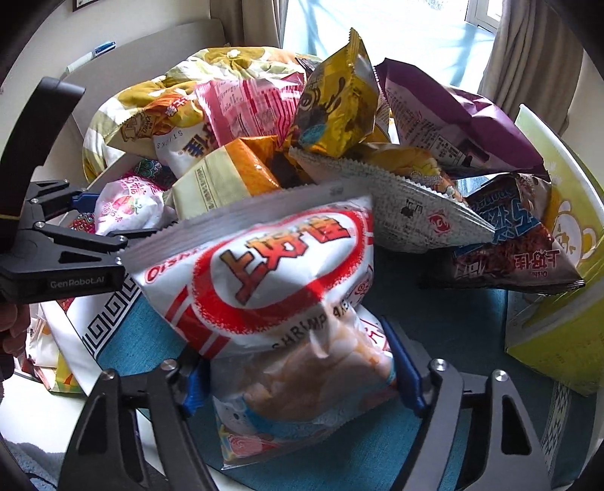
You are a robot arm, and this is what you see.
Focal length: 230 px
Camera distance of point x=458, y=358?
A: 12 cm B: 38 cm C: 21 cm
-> A
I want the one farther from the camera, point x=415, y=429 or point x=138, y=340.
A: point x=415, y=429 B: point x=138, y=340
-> B
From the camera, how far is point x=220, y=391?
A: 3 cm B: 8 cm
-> B
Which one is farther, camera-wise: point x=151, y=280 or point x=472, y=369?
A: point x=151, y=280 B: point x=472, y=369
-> B
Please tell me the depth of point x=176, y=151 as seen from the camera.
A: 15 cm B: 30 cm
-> A
